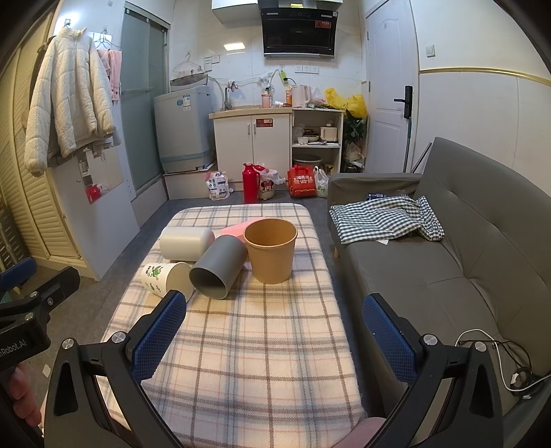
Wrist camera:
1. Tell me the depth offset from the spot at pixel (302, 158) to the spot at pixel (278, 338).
About -1733 millimeters
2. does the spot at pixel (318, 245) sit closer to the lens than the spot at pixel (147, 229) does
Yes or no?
Yes
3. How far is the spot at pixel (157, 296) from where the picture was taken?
About 334 millimeters
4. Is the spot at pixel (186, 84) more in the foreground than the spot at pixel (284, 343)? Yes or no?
No
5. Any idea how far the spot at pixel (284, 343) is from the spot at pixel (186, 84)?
About 2426 millimeters
